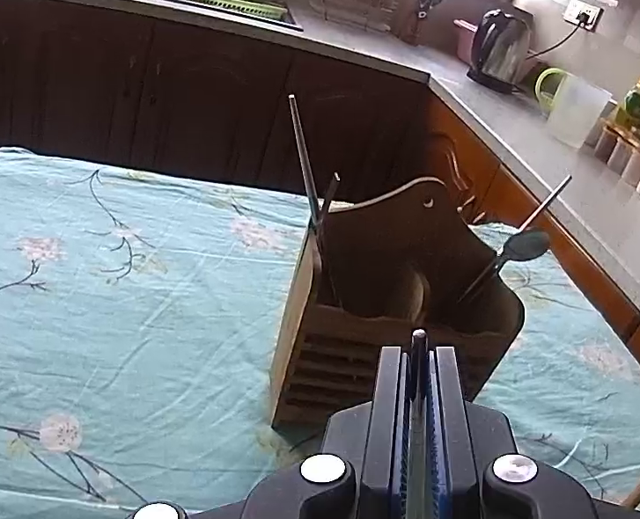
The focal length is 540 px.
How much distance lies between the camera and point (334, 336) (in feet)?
1.158

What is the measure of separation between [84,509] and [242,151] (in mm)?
1254

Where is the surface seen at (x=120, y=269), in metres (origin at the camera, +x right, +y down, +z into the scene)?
(-0.190, 0.011, 0.491)

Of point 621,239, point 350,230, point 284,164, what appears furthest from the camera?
point 284,164

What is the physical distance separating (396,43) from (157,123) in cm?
80.4

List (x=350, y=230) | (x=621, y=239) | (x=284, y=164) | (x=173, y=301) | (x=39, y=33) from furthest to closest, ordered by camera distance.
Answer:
(x=284, y=164), (x=39, y=33), (x=621, y=239), (x=173, y=301), (x=350, y=230)

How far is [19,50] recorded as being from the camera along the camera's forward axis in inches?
46.60

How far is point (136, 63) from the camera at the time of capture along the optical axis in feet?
4.165

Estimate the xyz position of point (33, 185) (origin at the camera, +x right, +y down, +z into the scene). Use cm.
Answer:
(-32.7, -7.7, 54.9)

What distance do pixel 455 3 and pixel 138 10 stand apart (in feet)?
3.873

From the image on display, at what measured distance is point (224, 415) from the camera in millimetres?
399

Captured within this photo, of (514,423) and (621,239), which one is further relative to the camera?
(621,239)

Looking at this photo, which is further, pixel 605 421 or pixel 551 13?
pixel 551 13

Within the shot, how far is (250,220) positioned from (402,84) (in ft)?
3.081

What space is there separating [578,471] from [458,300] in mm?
206

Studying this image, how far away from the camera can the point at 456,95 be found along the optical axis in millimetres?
1277

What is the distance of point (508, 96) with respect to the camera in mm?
1543

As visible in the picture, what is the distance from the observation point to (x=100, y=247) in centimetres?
50.7

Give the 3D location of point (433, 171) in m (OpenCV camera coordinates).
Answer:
(0.285, -0.222, 1.346)

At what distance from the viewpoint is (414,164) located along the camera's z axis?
145.5 cm

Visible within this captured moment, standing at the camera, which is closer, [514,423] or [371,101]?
[514,423]

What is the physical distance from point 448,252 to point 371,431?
1.058ft

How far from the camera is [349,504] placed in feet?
0.247
